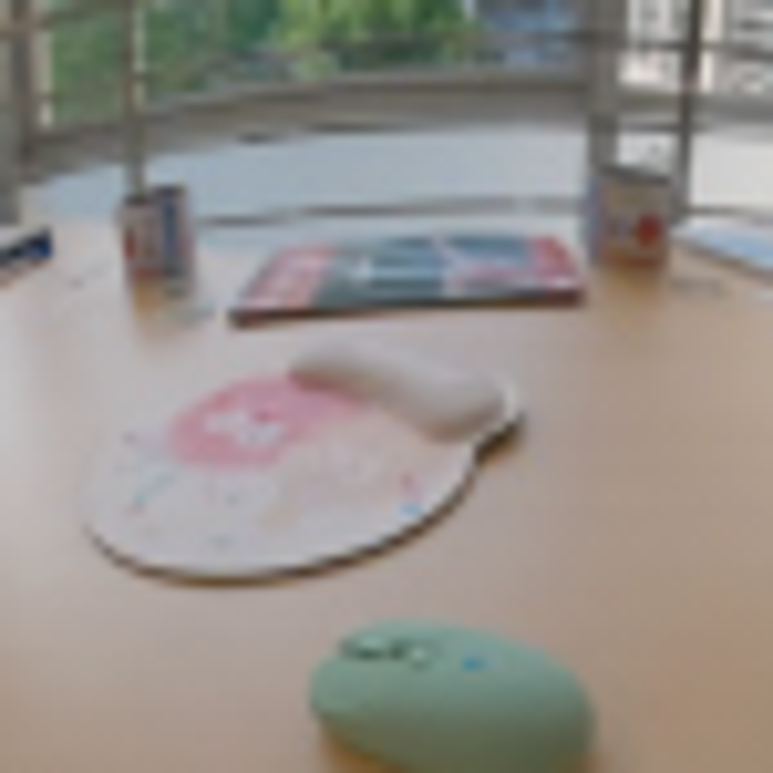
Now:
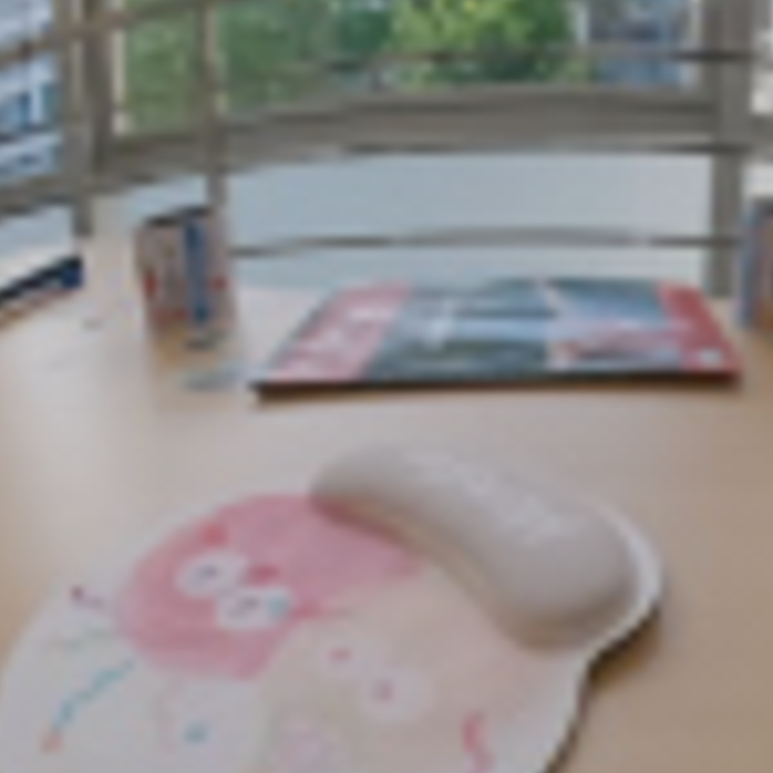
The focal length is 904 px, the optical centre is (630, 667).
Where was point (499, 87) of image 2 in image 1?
[390, 73]
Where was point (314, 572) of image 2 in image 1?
[299, 414]
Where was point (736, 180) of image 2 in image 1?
[607, 149]
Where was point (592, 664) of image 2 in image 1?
[479, 447]
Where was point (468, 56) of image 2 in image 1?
[358, 35]
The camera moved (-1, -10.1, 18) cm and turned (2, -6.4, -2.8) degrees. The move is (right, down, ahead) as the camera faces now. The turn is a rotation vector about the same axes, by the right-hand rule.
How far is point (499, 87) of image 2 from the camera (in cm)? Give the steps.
Same point in image 1: (390, 73)
Lens distortion: too large to triangulate
Estimated depth ~ 163.9 cm
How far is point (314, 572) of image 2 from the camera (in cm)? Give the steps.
Same point in image 1: (299, 414)
Lens distortion: too large to triangulate
Estimated depth ~ 33.1 cm
